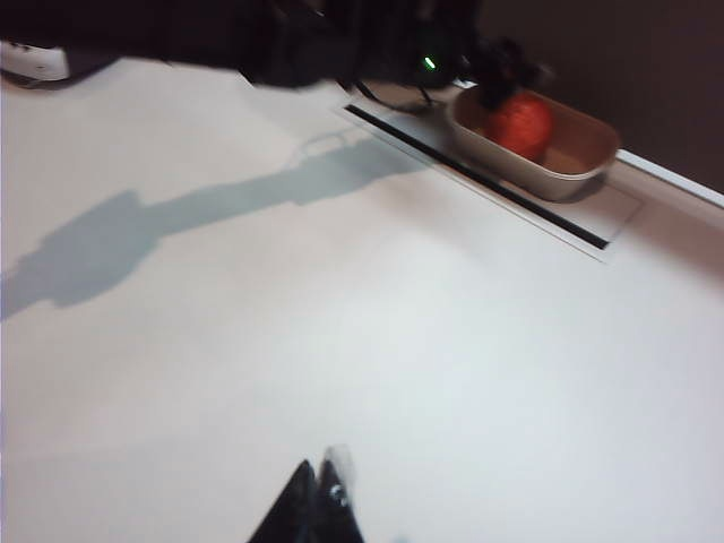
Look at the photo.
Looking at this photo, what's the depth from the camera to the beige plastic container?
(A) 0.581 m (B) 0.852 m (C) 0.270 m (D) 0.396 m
A
